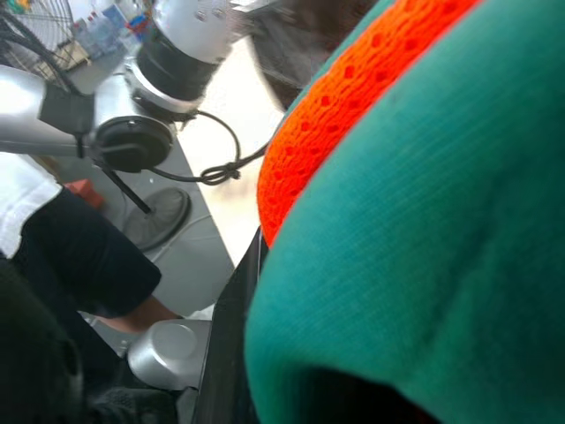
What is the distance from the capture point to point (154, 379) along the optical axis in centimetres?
42.1

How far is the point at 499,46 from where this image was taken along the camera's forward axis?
5.1cm

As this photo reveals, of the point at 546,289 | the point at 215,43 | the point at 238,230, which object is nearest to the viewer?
the point at 546,289

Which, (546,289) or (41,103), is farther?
(41,103)

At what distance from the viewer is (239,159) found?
421 millimetres

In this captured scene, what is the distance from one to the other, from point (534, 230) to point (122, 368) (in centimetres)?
47.8

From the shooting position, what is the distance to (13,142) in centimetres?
28.4

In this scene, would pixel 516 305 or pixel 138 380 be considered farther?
pixel 138 380

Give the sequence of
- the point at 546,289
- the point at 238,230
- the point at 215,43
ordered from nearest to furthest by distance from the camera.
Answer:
the point at 546,289
the point at 215,43
the point at 238,230

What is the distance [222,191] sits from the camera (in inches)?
15.81

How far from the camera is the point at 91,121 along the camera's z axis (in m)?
0.284

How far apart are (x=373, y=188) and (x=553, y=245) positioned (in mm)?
31

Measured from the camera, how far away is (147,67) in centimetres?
25.2

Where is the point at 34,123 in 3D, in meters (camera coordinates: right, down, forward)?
(-0.193, -0.071, 0.278)

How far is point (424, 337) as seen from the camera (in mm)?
60

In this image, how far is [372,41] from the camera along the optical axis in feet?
0.205

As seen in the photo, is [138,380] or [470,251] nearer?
[470,251]

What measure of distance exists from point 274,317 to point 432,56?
1.96 inches

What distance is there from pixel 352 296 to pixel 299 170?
2.4 cm

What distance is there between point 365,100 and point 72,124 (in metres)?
0.294

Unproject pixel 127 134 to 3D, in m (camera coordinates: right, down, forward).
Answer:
(-0.117, -0.061, 0.276)

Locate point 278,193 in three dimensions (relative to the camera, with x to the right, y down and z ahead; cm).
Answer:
(0.0, -0.3, 6.6)
